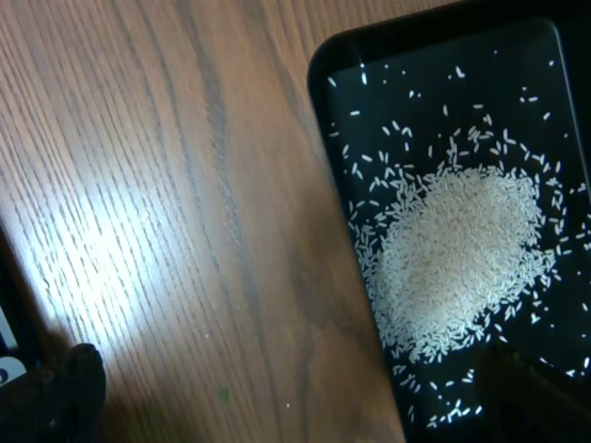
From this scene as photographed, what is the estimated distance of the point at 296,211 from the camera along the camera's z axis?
251mm

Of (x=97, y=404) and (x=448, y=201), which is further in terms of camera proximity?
(x=448, y=201)

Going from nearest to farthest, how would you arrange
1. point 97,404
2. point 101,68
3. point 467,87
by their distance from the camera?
1. point 97,404
2. point 101,68
3. point 467,87

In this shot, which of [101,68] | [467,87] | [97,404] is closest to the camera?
[97,404]

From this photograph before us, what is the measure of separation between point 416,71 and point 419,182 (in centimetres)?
6.9

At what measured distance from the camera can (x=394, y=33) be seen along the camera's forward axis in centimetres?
23.0

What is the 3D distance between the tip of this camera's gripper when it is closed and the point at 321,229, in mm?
162

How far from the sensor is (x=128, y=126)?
23.5 centimetres

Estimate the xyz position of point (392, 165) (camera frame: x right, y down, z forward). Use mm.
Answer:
(60, -35, 252)

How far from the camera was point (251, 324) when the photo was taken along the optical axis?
0.255m

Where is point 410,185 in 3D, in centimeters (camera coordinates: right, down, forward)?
(7.2, -2.3, 25.4)

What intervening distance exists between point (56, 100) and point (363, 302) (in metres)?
0.225

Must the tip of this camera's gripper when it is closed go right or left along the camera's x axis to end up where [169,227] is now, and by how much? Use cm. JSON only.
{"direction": "left", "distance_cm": 7.4}

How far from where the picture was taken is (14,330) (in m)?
0.223

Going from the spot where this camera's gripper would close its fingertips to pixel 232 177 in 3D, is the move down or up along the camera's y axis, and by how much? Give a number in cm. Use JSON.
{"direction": "up", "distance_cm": 6.1}

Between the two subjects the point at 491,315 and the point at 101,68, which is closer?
the point at 101,68

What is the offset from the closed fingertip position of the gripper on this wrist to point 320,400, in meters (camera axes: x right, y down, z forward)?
(0.020, 0.085, 0.169)

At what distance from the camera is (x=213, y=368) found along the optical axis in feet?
0.836

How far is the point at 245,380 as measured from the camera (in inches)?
10.14

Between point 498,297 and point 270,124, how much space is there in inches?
7.41

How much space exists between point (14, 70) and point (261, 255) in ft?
0.592

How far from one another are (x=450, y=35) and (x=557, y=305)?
0.637 ft

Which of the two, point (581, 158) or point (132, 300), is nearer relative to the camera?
point (132, 300)

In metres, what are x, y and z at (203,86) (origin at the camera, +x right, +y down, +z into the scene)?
(-0.055, -0.081, 0.238)

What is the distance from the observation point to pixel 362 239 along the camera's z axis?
0.833 ft

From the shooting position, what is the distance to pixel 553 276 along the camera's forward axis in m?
0.273

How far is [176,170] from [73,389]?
0.563 ft
